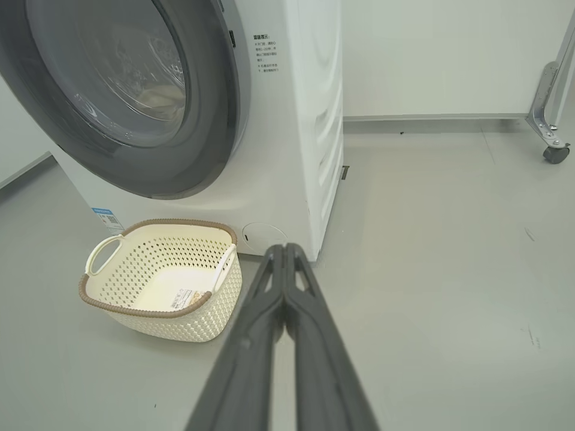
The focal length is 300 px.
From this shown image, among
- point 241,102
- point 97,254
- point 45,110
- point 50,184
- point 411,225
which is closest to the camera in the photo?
point 241,102

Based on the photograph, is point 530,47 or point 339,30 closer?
point 339,30

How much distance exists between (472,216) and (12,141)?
1.609 m

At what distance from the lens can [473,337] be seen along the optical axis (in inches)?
19.64

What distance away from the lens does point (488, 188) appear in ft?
2.556

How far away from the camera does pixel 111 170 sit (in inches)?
22.57

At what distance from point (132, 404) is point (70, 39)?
25.38 inches

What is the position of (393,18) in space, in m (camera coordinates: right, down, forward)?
(0.298, -0.556, 0.820)

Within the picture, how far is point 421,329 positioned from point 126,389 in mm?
533

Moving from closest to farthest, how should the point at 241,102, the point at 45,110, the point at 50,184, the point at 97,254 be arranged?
the point at 241,102, the point at 45,110, the point at 97,254, the point at 50,184

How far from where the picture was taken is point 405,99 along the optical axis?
955mm

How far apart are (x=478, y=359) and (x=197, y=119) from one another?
578mm

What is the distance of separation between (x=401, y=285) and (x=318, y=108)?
382 millimetres

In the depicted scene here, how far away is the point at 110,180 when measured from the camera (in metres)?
0.587

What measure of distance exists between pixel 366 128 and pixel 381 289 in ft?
2.372

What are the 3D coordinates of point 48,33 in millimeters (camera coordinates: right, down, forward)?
(-394, -300, 466)

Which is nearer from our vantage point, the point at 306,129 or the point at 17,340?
the point at 306,129

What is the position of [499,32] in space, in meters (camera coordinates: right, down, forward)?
(0.586, -0.508, 0.795)

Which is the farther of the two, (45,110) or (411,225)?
(411,225)

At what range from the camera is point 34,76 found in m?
0.506

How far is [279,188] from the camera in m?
0.529

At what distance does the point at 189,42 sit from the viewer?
0.365 metres

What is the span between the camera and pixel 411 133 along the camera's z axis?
3.475ft
